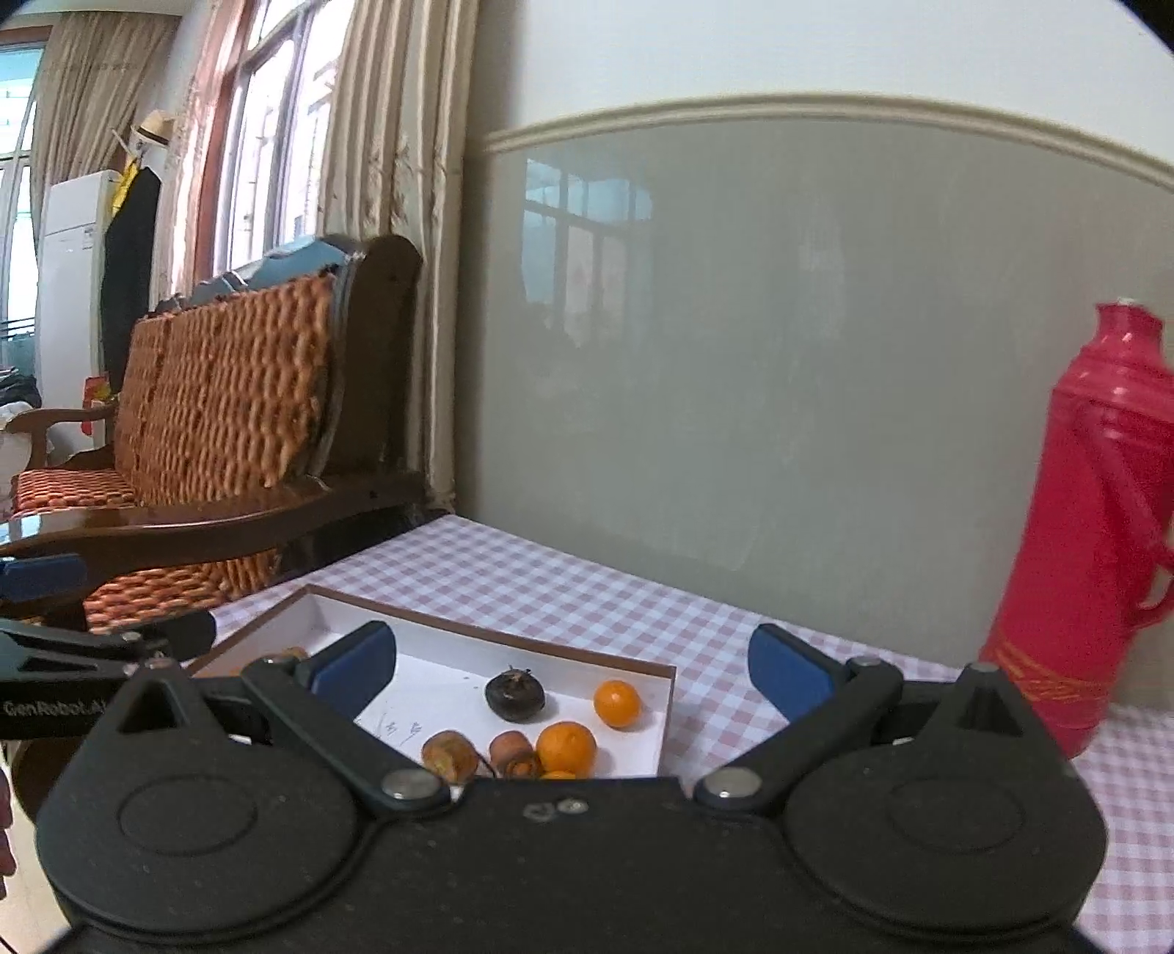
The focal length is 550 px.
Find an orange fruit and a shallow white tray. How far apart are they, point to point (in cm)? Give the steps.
Orange fruit: pixel (617, 700), depth ~ 36.5 cm
Shallow white tray: pixel (446, 664), depth ~ 42.3 cm
Offset across the image ~ 13.4 cm
Depth offset = 42.3 - 36.5 = 5.8 cm
Straight-line distance = sqrt(offset across the image**2 + depth offset**2) = sqrt(13.4**2 + 5.8**2) = 14.6 cm
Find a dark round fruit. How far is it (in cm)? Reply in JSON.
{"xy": [515, 693], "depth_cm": 36.8}
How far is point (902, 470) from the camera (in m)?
0.465
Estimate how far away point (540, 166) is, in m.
0.621
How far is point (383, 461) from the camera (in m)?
0.741
